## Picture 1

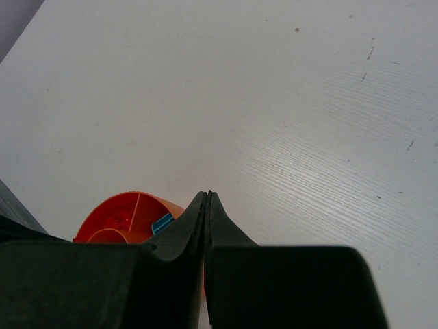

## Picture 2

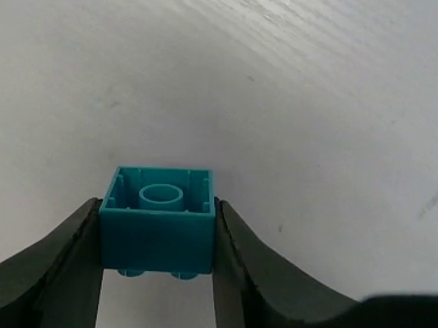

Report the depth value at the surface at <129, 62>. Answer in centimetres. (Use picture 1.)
Estimated at 51.2cm.
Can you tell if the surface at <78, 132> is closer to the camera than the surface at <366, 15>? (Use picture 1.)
No.
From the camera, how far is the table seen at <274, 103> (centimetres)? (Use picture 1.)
Roughly 37.4cm.
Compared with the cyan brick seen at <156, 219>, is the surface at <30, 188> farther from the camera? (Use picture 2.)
Yes.
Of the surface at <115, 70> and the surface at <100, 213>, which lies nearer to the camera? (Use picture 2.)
The surface at <100, 213> is closest.
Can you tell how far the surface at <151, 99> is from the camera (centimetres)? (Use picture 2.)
That's 19.9cm.
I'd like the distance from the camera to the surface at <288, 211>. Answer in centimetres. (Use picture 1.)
It's 32.3cm away.
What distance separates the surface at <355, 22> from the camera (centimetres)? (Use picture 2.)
Close to 19.2cm.
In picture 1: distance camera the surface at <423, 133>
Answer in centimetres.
29.5cm or so.
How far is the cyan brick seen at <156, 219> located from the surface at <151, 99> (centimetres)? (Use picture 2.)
About 8.2cm apart.
